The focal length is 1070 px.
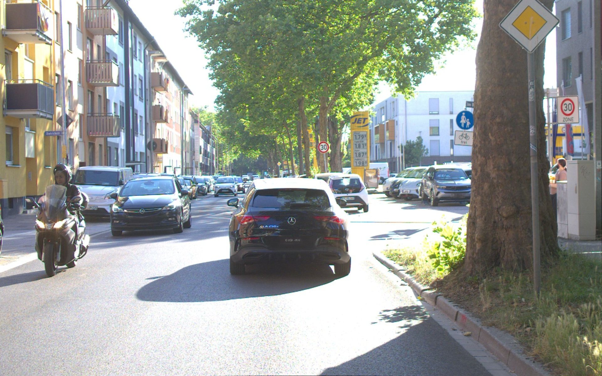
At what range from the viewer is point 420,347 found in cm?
952

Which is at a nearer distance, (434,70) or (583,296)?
(583,296)

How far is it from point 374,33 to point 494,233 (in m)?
37.4

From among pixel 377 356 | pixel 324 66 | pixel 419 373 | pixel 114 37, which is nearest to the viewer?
pixel 419 373

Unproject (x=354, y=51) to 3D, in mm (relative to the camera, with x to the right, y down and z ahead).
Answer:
(2609, -6235, 50690)

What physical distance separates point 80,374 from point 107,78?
49.7 meters

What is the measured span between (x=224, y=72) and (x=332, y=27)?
45.8 ft

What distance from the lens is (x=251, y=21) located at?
52.6 m

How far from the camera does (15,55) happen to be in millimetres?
40121

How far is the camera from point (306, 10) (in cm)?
5030

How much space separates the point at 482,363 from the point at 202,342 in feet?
8.33

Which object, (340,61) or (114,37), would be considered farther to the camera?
(114,37)

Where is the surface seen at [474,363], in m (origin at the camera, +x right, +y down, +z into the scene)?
(1.42, 1.44, 8.71)

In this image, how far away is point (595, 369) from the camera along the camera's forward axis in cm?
713

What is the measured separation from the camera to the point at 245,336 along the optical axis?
10046 millimetres

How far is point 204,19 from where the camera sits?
5423 centimetres

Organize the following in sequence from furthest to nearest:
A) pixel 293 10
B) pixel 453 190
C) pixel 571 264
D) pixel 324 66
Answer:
pixel 293 10 > pixel 324 66 > pixel 453 190 > pixel 571 264

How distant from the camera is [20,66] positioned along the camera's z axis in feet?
132

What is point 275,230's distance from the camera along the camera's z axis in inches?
574

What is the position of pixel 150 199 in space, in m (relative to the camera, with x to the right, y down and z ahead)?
(-3.76, 0.37, 27.24)

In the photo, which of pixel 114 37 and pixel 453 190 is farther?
pixel 114 37

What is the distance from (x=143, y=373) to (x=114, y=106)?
55.6 metres

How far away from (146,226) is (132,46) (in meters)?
47.1
